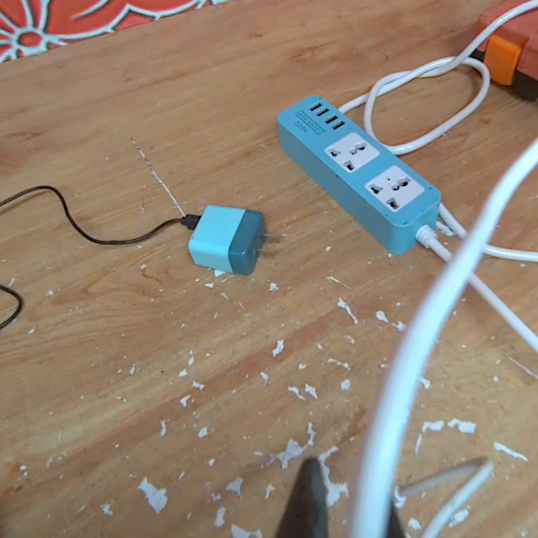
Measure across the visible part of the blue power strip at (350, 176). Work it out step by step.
True size ~ 5.6 cm
Edge pixels: (332, 196), (381, 145)
Apparent size = sqrt((381 - 332)**2 + (196 - 145)**2) = 71 px
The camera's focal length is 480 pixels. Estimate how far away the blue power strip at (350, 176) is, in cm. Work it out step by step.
Distance = focal length * true size / apparent size = 480 * 5.6 / 71 = 37.9 cm
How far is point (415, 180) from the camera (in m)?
0.365
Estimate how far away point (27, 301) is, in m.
0.337
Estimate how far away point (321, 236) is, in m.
0.372
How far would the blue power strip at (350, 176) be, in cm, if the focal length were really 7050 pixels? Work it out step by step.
Distance = focal length * true size / apparent size = 7050 * 5.6 / 71 = 556.1 cm
